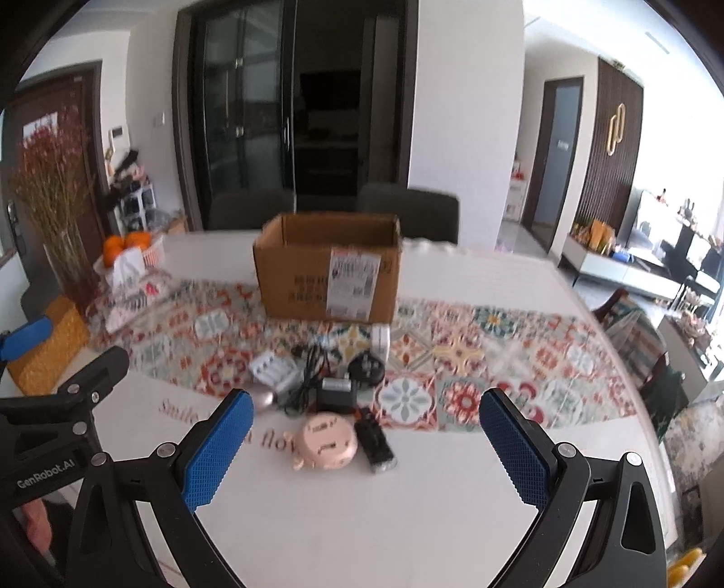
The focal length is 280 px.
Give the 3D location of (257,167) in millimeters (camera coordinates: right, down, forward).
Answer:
(-721, -959, 1573)

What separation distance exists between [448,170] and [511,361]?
4.267 ft

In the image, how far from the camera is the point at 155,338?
443mm

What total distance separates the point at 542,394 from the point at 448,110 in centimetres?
144.3

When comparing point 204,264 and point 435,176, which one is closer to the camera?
point 204,264

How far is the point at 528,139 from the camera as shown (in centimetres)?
267.1

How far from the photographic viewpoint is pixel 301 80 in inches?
77.85

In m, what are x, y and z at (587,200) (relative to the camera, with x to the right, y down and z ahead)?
(2.130, -1.073, 1.890)

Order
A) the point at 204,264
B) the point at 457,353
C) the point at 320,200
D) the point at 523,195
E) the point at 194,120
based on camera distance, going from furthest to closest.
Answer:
the point at 523,195 → the point at 320,200 → the point at 194,120 → the point at 204,264 → the point at 457,353

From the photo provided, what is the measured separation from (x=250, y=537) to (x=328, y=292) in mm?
376

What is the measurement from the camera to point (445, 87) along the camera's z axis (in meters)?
1.071

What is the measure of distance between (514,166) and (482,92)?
98.66 inches

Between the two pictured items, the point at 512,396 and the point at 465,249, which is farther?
the point at 465,249

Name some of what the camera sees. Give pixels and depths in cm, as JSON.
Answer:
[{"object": "round black plug", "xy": [367, 369], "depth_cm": 38.9}, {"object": "dark adapter", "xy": [335, 391], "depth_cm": 35.2}, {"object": "round pink gadget", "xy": [325, 441], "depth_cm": 28.9}, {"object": "white block", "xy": [381, 339], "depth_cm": 41.1}]

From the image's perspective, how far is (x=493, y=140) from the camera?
121.7 cm

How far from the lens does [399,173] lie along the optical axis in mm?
1419

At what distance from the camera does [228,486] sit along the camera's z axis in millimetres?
261

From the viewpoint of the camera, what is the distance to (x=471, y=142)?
1.250 m
